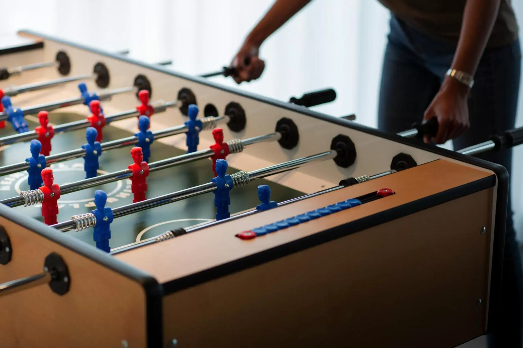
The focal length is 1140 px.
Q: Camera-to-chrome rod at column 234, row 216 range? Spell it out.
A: Two hundred five centimetres
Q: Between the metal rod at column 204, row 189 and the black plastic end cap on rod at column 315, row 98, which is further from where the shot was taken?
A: The black plastic end cap on rod
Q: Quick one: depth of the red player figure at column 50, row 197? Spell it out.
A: Two hundred twenty-five centimetres
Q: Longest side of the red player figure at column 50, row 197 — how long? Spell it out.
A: Eleven centimetres
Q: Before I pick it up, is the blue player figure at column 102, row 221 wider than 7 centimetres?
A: Nope
